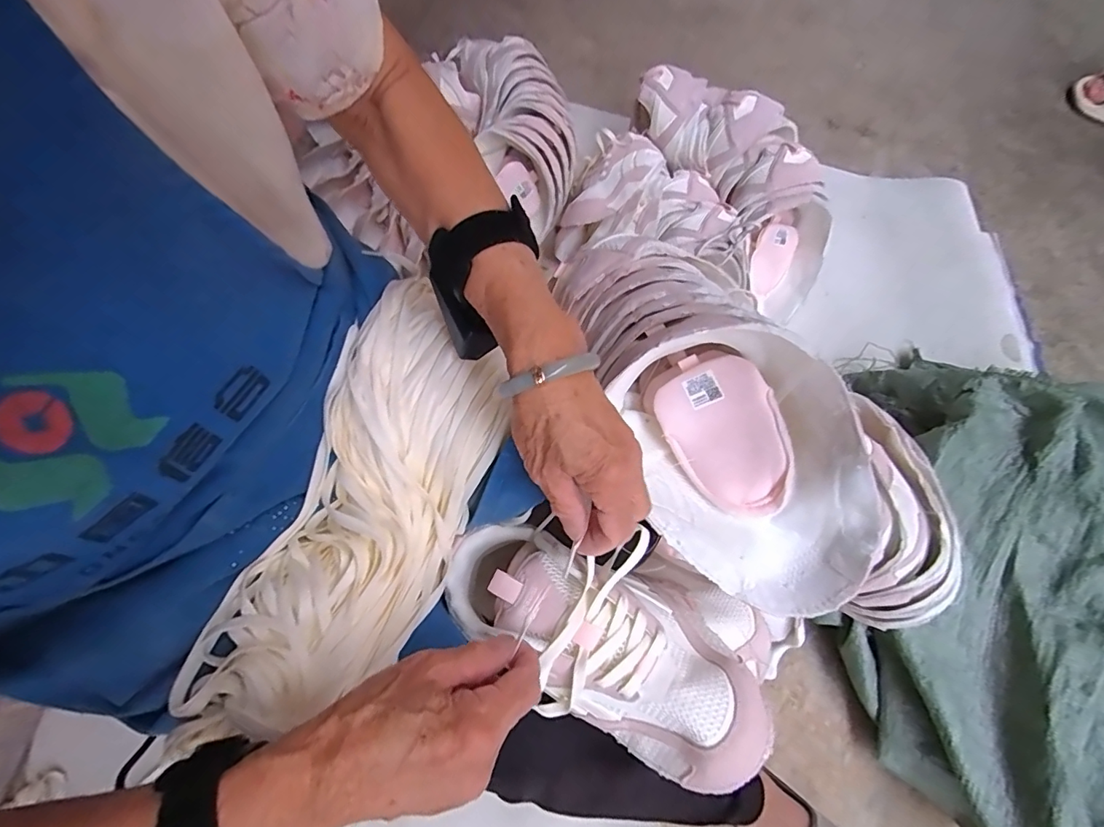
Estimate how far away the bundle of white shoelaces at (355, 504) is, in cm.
34.2
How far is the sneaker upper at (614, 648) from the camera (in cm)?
35.5
